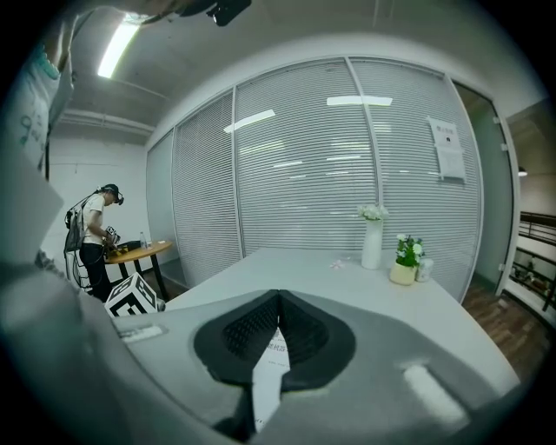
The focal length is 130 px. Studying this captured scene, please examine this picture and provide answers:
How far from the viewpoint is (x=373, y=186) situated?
77.3cm

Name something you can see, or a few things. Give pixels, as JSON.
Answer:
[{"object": "person", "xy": [91, 240]}, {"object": "book", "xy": [276, 353]}]

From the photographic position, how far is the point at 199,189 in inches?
50.22

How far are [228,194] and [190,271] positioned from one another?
4.076 feet

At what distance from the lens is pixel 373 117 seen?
26.95 inches

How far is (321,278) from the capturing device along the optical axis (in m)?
0.539

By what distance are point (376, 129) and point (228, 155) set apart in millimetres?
1243

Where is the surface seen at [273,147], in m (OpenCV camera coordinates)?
(-0.044, -0.599, 0.968)

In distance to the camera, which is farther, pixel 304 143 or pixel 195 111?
pixel 195 111

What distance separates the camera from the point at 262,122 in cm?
96.9

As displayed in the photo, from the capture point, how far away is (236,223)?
1.149 m

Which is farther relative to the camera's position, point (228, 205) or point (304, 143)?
point (228, 205)

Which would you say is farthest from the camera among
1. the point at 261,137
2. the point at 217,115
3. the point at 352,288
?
the point at 217,115

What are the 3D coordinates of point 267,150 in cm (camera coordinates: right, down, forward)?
(-9.4, -58.0, 98.9)

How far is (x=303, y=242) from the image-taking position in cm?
98.3

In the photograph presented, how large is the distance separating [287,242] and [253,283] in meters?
0.533

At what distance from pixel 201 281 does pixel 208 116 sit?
78.78 inches

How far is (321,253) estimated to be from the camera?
85.6cm
